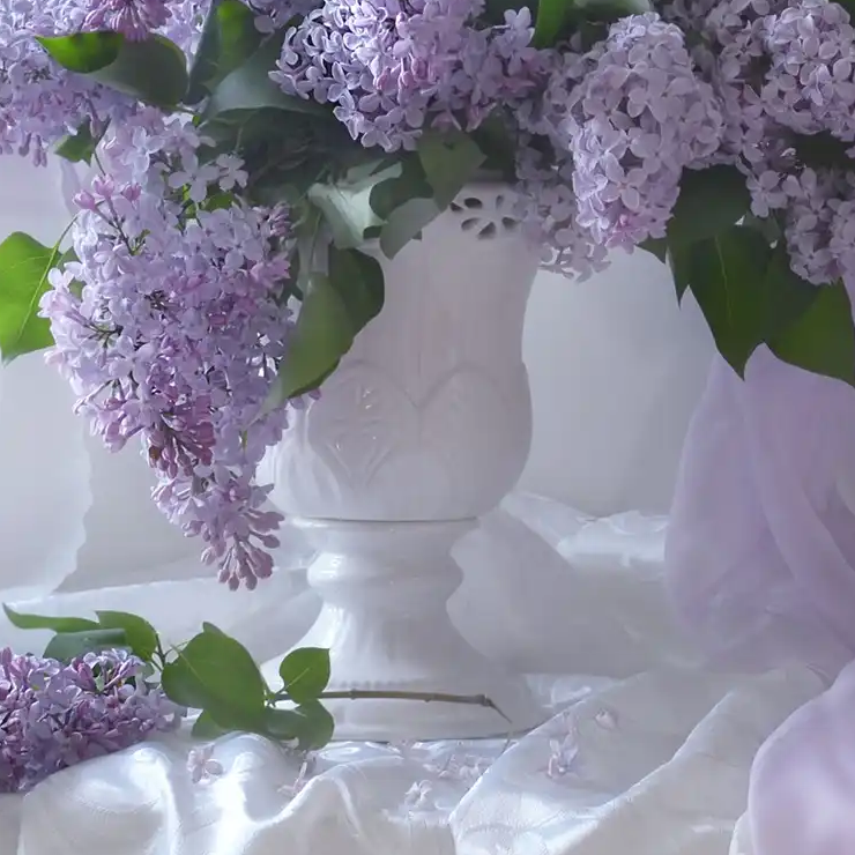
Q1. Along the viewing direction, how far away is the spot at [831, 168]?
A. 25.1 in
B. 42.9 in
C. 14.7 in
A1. B.

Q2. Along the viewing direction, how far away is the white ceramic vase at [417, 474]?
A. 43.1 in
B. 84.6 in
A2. A.

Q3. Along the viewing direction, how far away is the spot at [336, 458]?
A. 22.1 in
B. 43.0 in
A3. B.

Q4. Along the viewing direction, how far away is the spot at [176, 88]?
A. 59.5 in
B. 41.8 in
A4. B.

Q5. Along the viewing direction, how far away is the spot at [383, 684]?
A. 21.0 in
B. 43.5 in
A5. B.

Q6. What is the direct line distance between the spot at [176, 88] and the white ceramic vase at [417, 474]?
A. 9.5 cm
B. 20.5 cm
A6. B.

